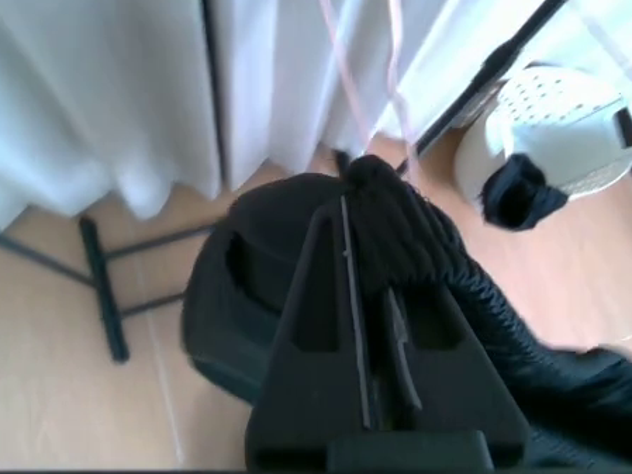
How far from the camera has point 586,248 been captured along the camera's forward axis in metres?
1.454

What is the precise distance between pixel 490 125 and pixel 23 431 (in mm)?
1362

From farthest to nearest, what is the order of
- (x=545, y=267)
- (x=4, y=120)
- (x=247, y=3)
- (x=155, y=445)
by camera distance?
(x=545, y=267) > (x=155, y=445) > (x=4, y=120) > (x=247, y=3)

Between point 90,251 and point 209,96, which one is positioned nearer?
point 209,96

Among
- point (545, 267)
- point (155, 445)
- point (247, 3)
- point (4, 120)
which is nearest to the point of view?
point (247, 3)

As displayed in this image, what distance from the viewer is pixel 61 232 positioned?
3.950 ft

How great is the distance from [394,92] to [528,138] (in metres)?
0.706

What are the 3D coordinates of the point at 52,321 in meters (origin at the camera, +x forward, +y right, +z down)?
(1.149, -0.658, 0.211)

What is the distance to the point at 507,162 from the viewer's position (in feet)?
3.595

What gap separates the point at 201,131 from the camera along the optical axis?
92.7 centimetres

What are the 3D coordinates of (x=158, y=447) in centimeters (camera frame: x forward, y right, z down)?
(112.4, -38.6, 51.7)

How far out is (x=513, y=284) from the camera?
1.385m

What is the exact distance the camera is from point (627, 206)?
4.993ft

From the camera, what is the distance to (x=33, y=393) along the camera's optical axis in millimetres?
1103

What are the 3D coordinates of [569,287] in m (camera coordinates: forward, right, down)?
(1.408, 0.789, 0.158)

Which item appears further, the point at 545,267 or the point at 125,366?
the point at 545,267

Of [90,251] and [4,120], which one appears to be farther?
[90,251]

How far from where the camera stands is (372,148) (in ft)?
4.615

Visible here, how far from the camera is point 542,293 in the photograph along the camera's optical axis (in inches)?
54.68

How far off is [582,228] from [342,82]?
1.000 meters

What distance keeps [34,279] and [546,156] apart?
4.912ft

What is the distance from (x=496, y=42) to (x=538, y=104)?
0.552 meters

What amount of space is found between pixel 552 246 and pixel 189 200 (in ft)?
3.687
